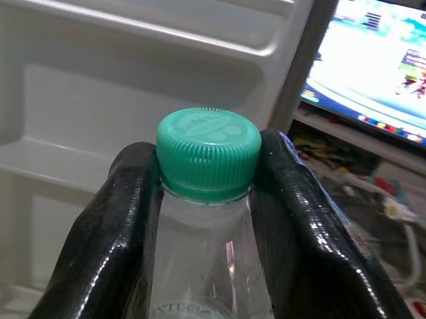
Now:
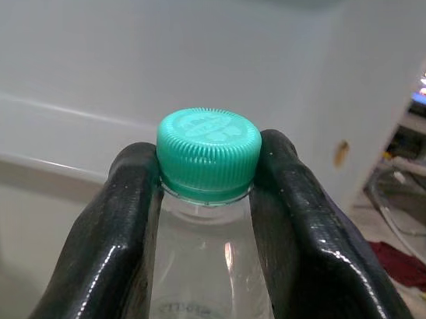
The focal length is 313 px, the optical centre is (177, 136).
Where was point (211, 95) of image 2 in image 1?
hidden
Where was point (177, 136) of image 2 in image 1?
moved
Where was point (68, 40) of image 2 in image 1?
[79, 114]
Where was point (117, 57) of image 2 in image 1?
[106, 124]
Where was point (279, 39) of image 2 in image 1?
hidden
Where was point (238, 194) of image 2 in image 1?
on the gripper
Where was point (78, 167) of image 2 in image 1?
[85, 186]
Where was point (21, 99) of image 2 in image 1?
[49, 144]
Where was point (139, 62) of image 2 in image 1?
[118, 127]
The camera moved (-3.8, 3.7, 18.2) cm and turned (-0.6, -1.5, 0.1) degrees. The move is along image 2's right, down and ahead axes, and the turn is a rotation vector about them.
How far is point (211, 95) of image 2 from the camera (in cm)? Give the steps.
In image 1: hidden, so can't triangulate
Estimated depth ≈ 22.1 cm
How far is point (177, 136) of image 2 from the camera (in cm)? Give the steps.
In image 1: it moved, so can't triangulate
Estimated depth ≈ 8.4 cm
